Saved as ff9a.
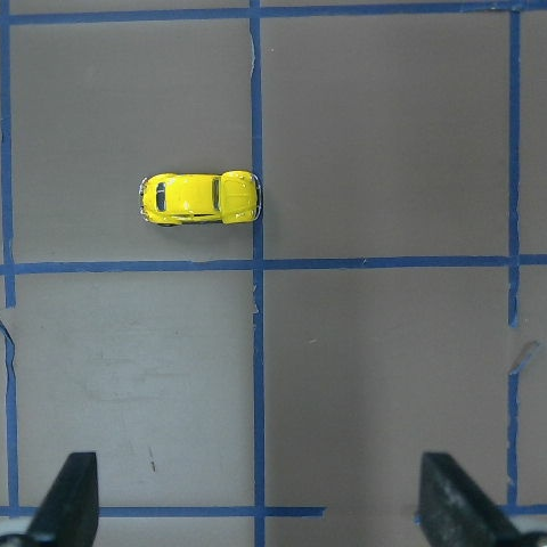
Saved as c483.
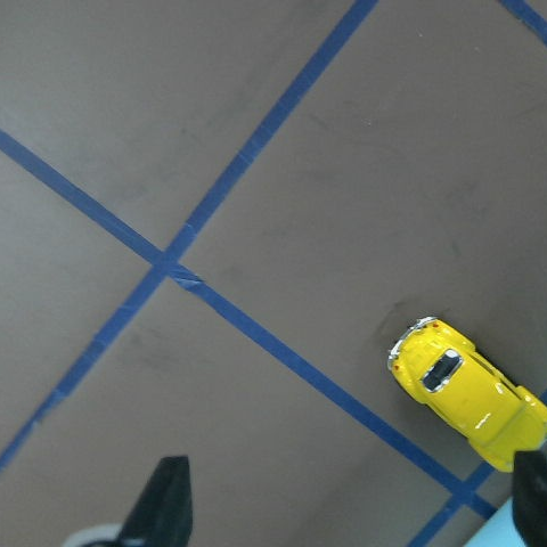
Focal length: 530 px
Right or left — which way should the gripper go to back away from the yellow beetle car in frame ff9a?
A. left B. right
B. right

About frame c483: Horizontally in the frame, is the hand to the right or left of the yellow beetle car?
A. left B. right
A. left

